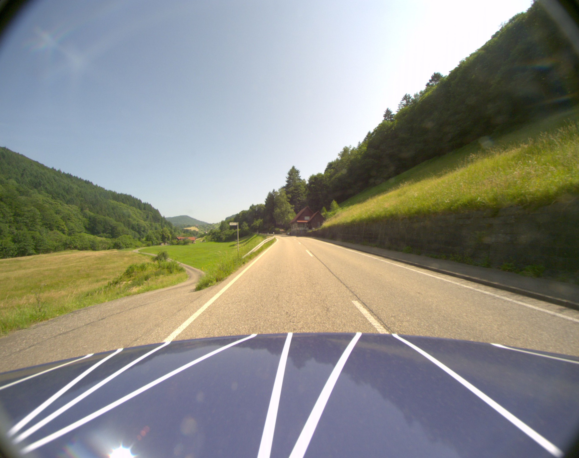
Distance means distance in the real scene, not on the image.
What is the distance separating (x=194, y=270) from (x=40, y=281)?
28.1 m

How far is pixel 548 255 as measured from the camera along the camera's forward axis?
535 centimetres

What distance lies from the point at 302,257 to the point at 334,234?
61.8ft

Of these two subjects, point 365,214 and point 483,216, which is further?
point 365,214

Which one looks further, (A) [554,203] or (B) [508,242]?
(B) [508,242]

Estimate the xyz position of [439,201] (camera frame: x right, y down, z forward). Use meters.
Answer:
(7.38, -1.45, 10.10)

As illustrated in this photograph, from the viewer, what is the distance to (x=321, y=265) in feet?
31.7

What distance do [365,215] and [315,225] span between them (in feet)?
111

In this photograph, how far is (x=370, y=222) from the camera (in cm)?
1735

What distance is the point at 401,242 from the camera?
12.2 m

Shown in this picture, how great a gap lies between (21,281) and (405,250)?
6360 cm

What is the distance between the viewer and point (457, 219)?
8.42 meters

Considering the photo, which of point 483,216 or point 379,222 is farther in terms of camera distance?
point 379,222

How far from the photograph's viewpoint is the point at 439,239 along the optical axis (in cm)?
922

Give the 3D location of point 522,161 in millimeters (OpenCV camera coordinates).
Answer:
(12751, -3856, 11204)

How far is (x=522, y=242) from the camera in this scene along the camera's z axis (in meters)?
5.94

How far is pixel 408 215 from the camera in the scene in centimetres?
1195

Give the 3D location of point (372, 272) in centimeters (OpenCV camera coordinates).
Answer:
(312, 157, 778)

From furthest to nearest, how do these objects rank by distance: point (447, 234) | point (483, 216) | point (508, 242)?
point (447, 234)
point (483, 216)
point (508, 242)

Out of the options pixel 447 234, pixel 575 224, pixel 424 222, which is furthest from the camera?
pixel 424 222

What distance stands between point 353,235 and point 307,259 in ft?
38.5

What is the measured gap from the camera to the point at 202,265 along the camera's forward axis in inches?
2032

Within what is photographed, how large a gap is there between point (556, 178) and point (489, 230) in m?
2.19
